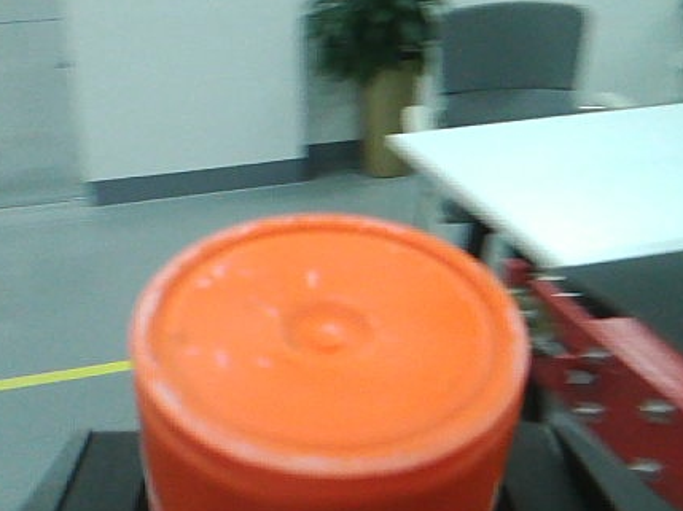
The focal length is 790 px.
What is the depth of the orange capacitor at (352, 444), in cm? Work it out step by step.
Physical span ≈ 3.8 cm
Edges: (142, 444), (508, 444)
Span in the image = 508 - 142 = 366 px
Distance = focal length * physical span / span in the image = 790 * 3.8 / 366 = 8.2 cm
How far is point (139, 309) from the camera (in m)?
0.090
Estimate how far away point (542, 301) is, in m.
0.835
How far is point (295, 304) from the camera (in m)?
0.090
